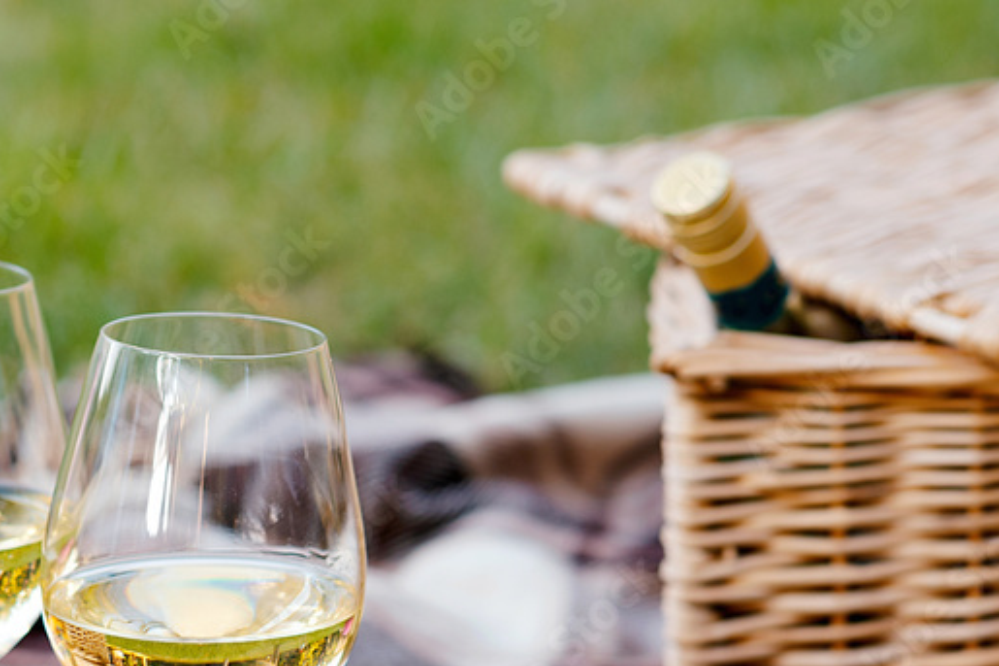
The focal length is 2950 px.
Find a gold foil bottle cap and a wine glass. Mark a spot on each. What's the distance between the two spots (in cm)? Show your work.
Gold foil bottle cap: at (710, 222), depth: about 92.7 cm
Wine glass: at (204, 647), depth: about 71.9 cm
Offset across the image: about 21.4 cm
Depth offset = 92.7 - 71.9 = 20.8 cm
Distance = sqrt(offset across the image^2 + depth offset^2) = sqrt(21.4^2 + 20.8^2) = 29.8 cm
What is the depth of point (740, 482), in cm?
95.5
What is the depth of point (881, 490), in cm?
94.4
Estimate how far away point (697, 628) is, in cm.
97.1
